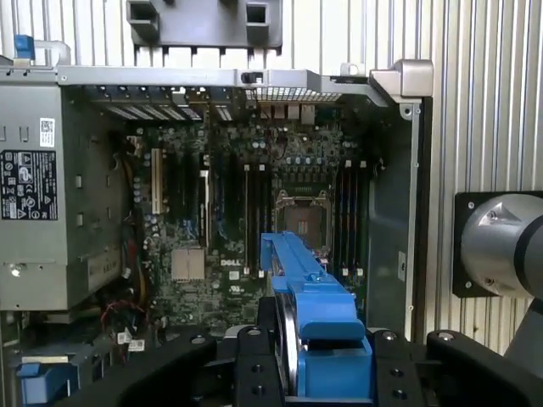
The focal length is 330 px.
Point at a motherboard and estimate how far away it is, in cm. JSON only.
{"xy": [215, 186], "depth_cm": 42.3}
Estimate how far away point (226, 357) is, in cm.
10.0
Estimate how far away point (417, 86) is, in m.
0.306
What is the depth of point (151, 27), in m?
0.424
